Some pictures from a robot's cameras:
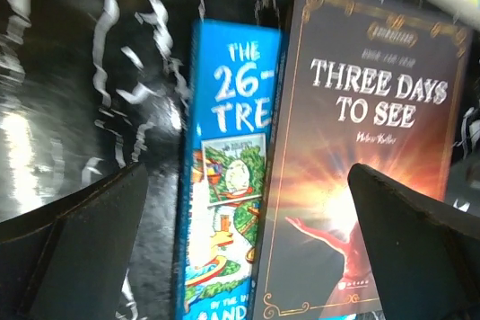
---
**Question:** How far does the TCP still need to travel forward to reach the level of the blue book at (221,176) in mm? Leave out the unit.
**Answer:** 25

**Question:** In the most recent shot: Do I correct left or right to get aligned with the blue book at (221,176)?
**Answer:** left

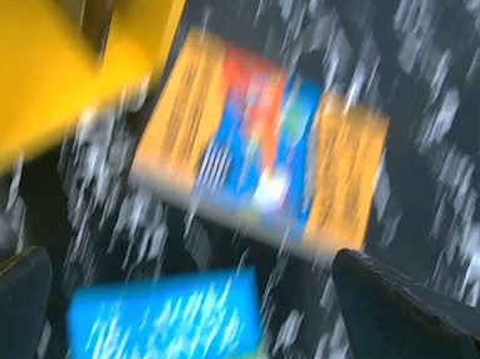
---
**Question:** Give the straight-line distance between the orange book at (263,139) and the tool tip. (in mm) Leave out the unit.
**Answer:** 275

